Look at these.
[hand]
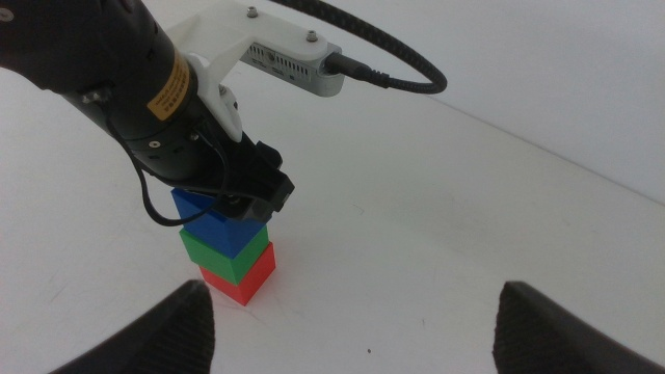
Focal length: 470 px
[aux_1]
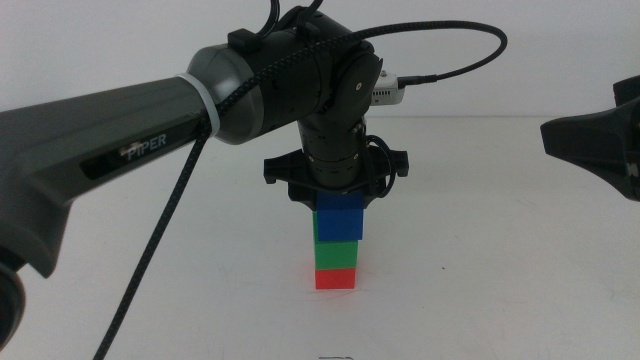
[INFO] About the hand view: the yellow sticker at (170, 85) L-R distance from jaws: Left 7.8 centimetres
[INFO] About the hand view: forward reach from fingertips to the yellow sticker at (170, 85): 11.1 centimetres
